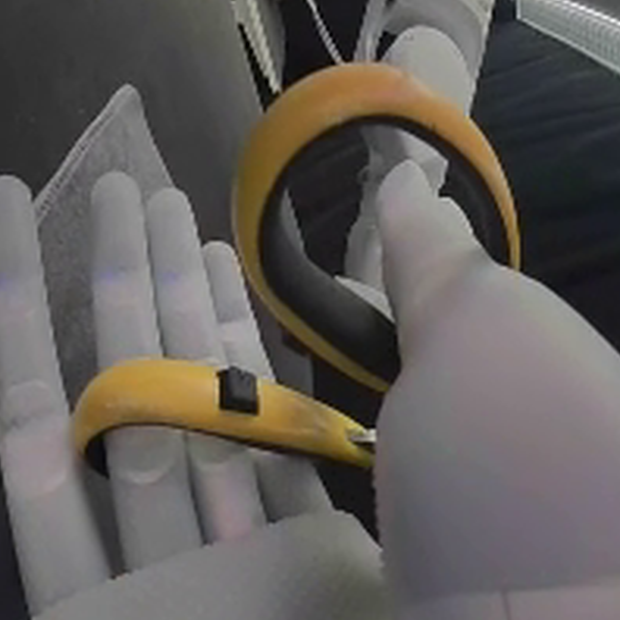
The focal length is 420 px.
dist pixel (139,26) to pixel (571,10) (meters): 2.525
Distance (pixel (36,161), pixel (198,155)) (meters): 0.201
farther from viewpoint pixel (480,114) vs pixel (139,26): pixel (480,114)
distance between pixel (70,79) and pixel (480,114) (meters): 1.910
